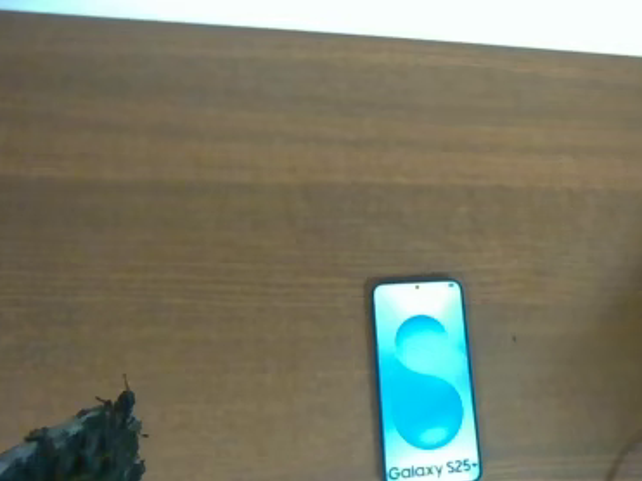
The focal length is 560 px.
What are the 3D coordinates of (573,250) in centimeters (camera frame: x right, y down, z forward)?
(22.7, 0.9, 47.9)

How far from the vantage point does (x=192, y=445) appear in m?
0.425

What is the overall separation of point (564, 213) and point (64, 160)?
42.6 centimetres

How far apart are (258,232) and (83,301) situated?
138 mm

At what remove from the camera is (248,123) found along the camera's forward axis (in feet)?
1.638

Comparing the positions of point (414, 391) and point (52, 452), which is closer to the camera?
point (52, 452)

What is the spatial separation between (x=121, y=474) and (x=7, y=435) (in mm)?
382

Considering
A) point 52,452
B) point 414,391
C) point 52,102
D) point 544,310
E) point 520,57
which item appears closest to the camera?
point 52,452

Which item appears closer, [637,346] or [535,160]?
[637,346]

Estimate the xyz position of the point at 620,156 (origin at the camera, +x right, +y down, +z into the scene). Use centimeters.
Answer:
(29.0, -8.2, 50.8)

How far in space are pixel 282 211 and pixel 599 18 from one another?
342 mm

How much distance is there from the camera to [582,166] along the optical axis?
503mm

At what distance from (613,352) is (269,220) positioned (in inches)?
12.42

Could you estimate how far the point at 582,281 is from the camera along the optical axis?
471 millimetres

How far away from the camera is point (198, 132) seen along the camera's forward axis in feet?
1.624

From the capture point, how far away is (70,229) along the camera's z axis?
0.467 m

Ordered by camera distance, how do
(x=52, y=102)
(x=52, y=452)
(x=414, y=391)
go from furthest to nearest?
(x=52, y=102), (x=414, y=391), (x=52, y=452)

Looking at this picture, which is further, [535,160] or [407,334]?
[535,160]

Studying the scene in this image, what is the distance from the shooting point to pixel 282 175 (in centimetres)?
48.7

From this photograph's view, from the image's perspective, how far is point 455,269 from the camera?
0.470 metres

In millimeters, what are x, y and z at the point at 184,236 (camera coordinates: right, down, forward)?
(-106, -3, 469)

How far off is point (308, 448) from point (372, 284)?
0.136 m

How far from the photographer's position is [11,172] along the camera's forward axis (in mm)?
479
